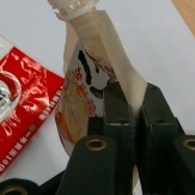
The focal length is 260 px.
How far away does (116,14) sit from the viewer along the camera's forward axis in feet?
1.401

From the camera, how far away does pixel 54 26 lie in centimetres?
39.3

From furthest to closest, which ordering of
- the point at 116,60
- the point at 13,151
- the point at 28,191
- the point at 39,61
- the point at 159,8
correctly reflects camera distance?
the point at 159,8
the point at 39,61
the point at 13,151
the point at 116,60
the point at 28,191

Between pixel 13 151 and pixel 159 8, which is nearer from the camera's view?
pixel 13 151

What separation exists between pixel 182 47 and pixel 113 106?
1.294 feet

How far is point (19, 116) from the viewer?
1.091 ft

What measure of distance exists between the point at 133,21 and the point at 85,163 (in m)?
0.402

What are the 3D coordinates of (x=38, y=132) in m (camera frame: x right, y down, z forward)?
(-0.076, 0.045, 0.344)

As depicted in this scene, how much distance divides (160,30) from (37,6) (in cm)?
20.8

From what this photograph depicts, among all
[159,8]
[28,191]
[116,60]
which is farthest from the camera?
[159,8]

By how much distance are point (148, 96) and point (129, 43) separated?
13.28 inches

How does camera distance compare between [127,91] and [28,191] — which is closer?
[28,191]

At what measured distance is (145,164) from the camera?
0.258 ft

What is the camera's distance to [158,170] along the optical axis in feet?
0.255

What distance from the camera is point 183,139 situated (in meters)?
0.071

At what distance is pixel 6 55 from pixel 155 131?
0.325m

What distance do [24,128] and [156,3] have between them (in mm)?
314

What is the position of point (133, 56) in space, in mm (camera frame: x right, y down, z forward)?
(58, -65, 412)

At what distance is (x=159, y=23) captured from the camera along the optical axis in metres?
0.445

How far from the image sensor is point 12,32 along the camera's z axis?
1.225ft

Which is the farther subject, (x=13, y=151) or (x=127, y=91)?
(x=13, y=151)

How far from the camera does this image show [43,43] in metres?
0.381

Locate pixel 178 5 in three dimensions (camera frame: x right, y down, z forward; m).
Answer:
(0.159, -0.180, 0.492)
